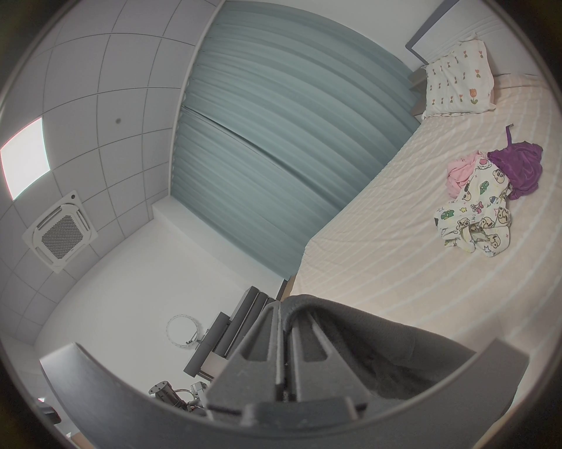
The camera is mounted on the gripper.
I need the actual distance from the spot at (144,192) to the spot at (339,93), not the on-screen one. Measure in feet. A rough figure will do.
~10 ft
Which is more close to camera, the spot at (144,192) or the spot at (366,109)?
the spot at (366,109)
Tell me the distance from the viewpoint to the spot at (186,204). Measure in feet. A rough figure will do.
~9 ft
